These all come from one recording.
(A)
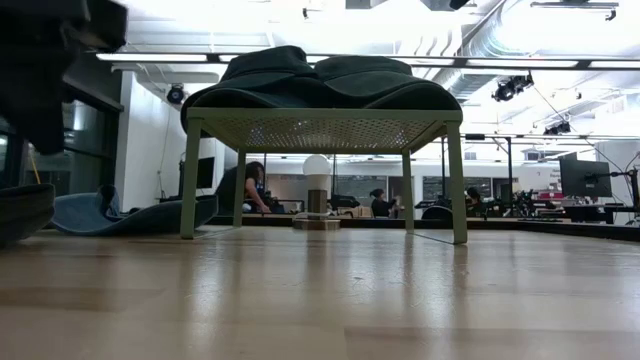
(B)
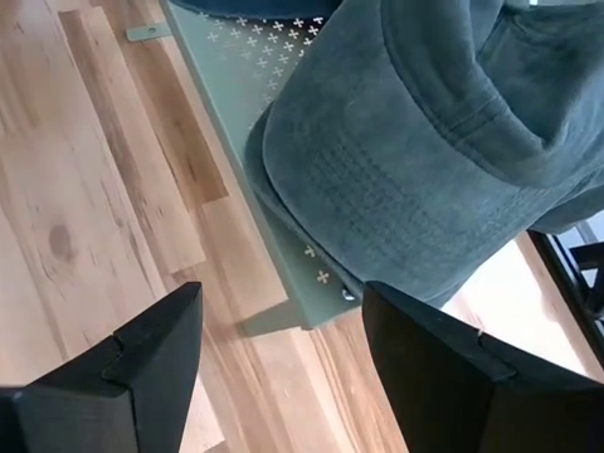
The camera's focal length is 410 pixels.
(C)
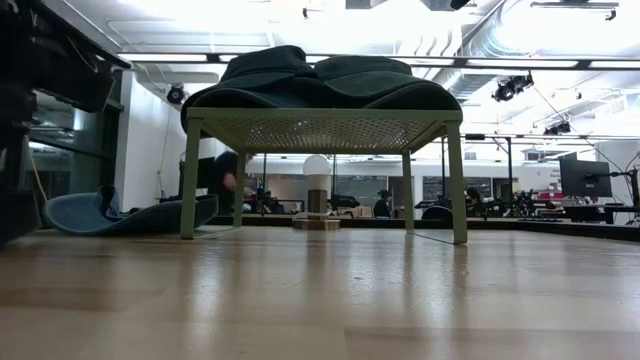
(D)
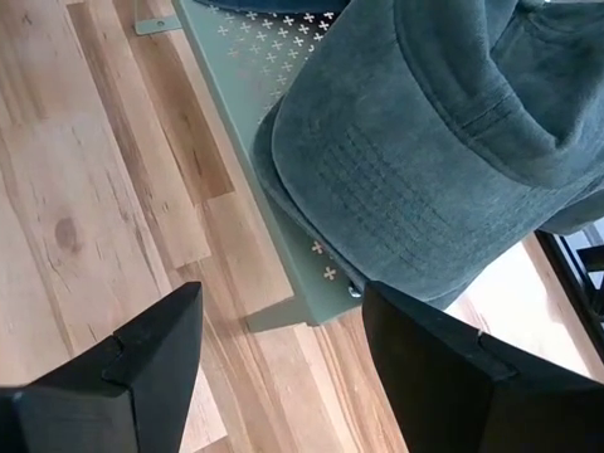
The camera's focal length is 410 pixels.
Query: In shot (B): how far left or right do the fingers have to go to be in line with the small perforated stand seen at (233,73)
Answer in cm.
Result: Left 2.1 centimetres.
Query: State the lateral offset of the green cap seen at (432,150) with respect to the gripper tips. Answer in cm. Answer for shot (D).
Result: Right 7.0 centimetres.
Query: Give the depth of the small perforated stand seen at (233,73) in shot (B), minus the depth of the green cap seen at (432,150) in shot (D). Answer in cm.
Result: 6.9 centimetres.
